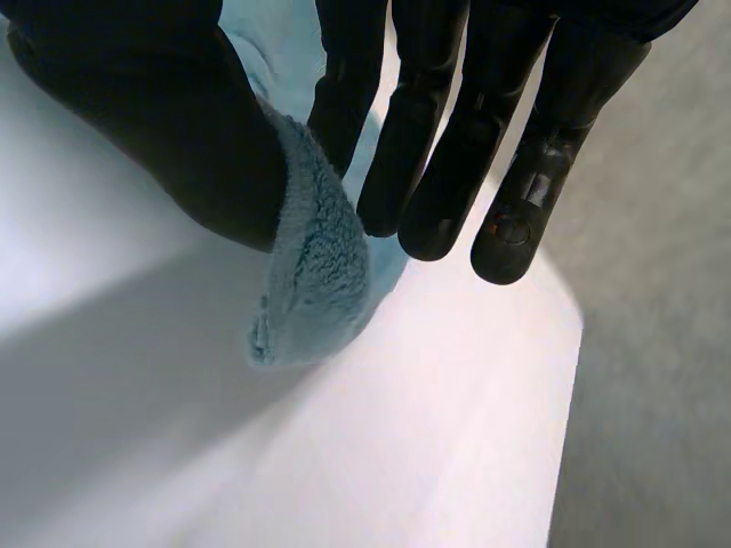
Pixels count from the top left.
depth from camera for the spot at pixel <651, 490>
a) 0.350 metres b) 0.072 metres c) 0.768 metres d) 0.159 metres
c

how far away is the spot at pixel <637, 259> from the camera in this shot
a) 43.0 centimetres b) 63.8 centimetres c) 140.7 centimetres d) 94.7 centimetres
b

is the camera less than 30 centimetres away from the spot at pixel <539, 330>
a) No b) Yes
a

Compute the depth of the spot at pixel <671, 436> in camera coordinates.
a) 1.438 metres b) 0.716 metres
b

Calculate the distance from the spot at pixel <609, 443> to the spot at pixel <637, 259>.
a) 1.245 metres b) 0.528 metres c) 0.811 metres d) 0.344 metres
d

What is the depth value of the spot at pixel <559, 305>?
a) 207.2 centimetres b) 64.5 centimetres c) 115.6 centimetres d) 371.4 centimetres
b

